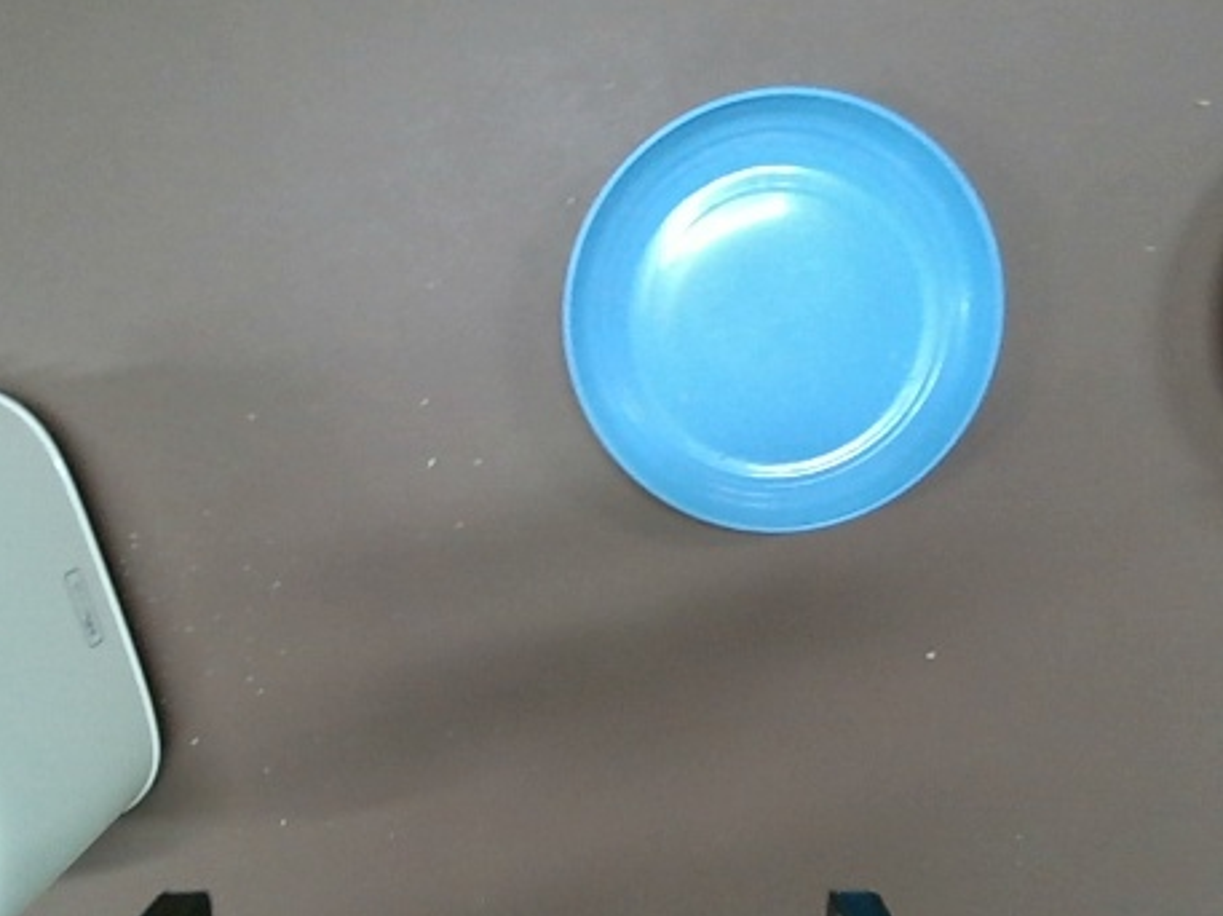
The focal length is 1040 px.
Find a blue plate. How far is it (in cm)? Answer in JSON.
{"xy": [785, 295], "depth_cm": 48.5}
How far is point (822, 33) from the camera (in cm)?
46.8
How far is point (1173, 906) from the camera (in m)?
0.56
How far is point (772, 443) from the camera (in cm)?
50.0
